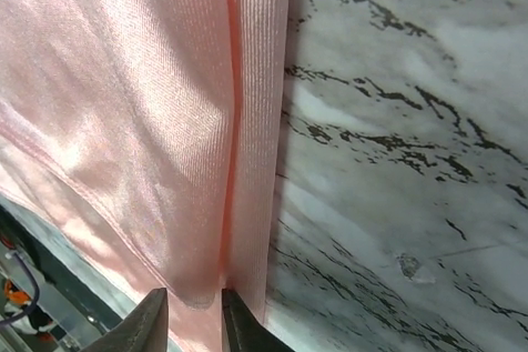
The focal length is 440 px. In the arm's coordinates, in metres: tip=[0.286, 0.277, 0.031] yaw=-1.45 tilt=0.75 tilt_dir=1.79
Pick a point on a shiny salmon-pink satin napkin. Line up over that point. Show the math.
Shiny salmon-pink satin napkin: at (115, 94)
Going straight down, the gripper lands at: (198, 294)
Error right in the picture ≈ -0.036 m
Error up in the picture ≈ 0.059 m
Picture right, in the arm's axes = (cos(yaw), sin(yaw)) = (cos(-1.45), sin(-1.45)) = (0.121, -0.993)
Picture up, in the arm's axes = (-sin(yaw), cos(yaw)) = (0.993, 0.121)
Move = error right · picture right + error up · picture up = -0.036 · (0.121, -0.993) + 0.059 · (0.993, 0.121) = (0.054, 0.043) m
Target = tip + move = (0.286, 0.277) + (0.054, 0.043) = (0.340, 0.320) m
Length of the move = √(0.054² + 0.043²) = 0.069 m
Already lined up (within 0.02 m)? 0.069 ≥ 0.02, so no
